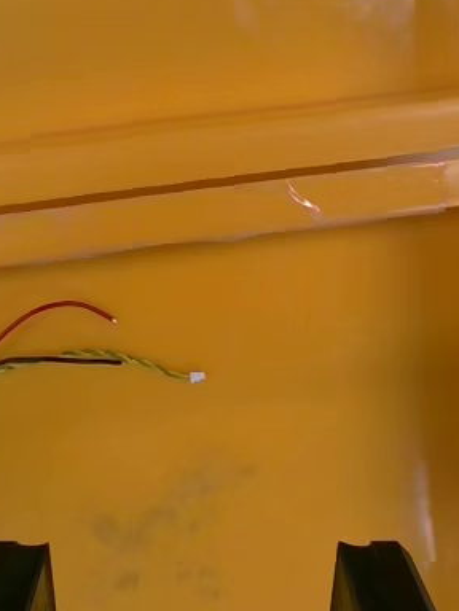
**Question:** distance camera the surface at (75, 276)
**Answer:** approx. 250 mm

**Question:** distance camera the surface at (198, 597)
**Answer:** approx. 295 mm

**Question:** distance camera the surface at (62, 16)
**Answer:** approx. 224 mm

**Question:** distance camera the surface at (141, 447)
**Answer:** approx. 273 mm

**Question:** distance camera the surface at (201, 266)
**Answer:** approx. 255 mm

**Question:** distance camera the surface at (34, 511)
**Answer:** approx. 275 mm

